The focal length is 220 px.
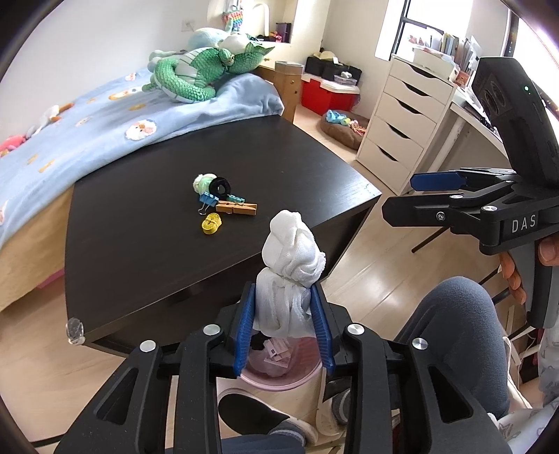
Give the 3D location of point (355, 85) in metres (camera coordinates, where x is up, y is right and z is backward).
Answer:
(1.224, 0.588, -1.347)

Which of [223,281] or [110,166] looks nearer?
[223,281]

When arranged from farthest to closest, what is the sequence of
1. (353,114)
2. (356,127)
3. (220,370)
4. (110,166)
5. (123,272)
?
(353,114) → (356,127) → (110,166) → (123,272) → (220,370)

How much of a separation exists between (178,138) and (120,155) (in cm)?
15.2

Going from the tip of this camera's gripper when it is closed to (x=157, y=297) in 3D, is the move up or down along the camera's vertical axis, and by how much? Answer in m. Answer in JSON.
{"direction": "down", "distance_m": 0.039}

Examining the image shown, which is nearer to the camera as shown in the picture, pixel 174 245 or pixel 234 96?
pixel 174 245

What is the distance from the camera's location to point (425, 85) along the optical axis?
0.608 metres

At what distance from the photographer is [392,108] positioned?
0.816m

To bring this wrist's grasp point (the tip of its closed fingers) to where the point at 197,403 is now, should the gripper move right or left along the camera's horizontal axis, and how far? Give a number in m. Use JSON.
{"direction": "left", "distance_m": 0.023}

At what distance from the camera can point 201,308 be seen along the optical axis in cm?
35.7

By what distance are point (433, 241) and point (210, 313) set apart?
3.391 ft

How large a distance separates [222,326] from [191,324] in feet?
1.230

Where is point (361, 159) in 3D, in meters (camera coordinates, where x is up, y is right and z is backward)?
(0.451, 0.466, -1.144)

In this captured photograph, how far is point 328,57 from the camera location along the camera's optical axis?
48.99 inches

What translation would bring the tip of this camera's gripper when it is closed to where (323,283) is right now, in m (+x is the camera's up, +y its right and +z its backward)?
(-0.121, 0.138, -0.562)

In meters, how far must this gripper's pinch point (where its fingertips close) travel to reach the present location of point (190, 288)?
0.163

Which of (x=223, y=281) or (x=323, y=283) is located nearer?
(x=223, y=281)

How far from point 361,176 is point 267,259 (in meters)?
0.383

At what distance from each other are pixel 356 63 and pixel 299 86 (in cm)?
133.9

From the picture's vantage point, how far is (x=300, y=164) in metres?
0.415

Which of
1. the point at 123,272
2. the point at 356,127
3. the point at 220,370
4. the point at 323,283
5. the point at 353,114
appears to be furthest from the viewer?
the point at 353,114

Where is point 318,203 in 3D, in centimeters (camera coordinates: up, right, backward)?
(5.6, 6.0, -35.2)

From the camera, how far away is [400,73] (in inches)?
26.37

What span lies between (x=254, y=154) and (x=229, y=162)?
2.37 inches

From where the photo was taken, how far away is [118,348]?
261mm

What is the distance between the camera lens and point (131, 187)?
1.071 ft

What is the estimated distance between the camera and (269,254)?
10.8 cm
